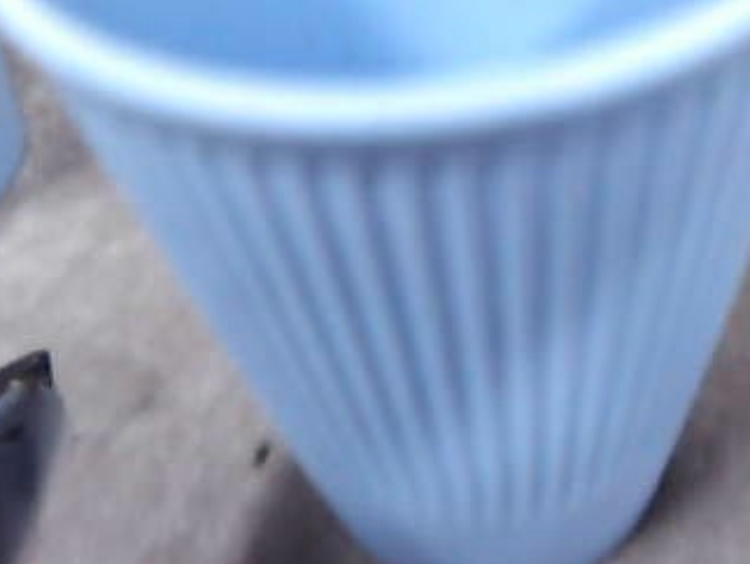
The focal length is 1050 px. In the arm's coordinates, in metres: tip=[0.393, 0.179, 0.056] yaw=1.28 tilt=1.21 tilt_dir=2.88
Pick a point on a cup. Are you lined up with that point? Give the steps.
Cup: at (473, 150)
Going straight down, the gripper lands at: (445, 534)
Offset right in the picture ≈ 0.006 m
Offset up in the picture ≈ -0.026 m (measured parallel to the ground, though from here the point appears above the landing spot)
Picture right, in the arm's axes = (cos(yaw), sin(yaw)) = (cos(1.28), sin(1.28)) = (0.287, 0.958)
Picture up, in the arm's axes = (-sin(yaw), cos(yaw)) = (-0.958, 0.287)
Move = offset right * picture right + offset up * picture up = 0.006 * (0.287, 0.958) + (-0.026) * (-0.958, 0.287) = (0.027, -0.002) m
Goal = tip + move = (0.393, 0.179) + (0.027, -0.002) = (0.420, 0.177) m
Distance to move = sqrt(0.027^2 + (-0.002)^2) = 0.027 m
Lined up (within 0.02 m)? 0.027 >= 0.02, so no
